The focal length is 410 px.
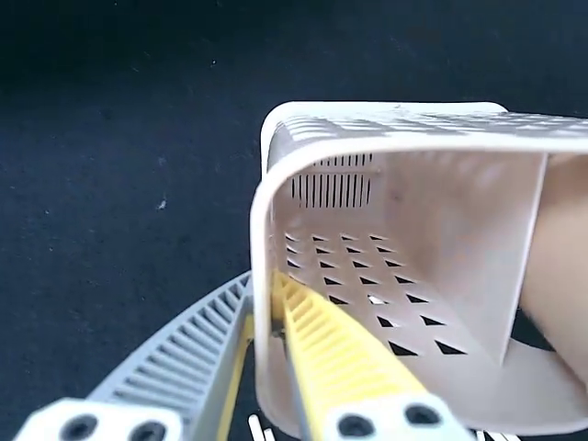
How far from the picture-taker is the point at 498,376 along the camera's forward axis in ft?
0.499

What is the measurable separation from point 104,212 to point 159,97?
0.075 metres

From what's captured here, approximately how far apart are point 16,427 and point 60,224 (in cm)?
11.3

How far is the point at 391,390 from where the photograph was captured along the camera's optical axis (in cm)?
8.2

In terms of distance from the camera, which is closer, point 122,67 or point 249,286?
point 249,286

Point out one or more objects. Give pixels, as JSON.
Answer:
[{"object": "wall", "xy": [412, 211]}]

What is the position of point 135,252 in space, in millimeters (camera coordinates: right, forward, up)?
(-91, 240, -19)

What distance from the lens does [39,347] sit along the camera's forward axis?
23.1 cm

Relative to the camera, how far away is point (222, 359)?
9.5cm

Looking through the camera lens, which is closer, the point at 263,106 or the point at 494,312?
the point at 494,312

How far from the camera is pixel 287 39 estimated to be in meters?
0.259

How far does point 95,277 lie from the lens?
237 millimetres

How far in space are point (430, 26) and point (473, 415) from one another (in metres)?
0.231

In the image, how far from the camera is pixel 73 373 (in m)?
0.231

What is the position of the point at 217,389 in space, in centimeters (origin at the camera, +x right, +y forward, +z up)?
(-1.6, 9.0, -3.7)

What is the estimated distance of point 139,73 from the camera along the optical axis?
25.0cm

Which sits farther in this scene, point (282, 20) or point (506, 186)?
point (282, 20)

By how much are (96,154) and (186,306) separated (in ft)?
0.339
